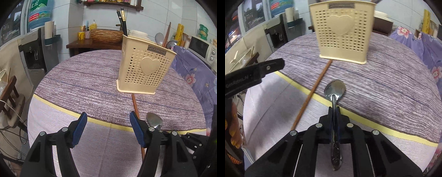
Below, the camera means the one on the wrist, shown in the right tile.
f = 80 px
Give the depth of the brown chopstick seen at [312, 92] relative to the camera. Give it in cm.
15.2 centimeters.
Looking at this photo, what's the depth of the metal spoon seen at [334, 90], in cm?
14.7 centimeters, roughly.
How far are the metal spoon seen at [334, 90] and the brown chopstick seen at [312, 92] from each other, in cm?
4.3 centimeters
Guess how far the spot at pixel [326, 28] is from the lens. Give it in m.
The camera is 0.152 meters from the spot at pixel [326, 28].
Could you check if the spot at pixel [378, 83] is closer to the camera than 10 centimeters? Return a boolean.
False
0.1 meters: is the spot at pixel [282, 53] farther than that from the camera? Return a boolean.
True
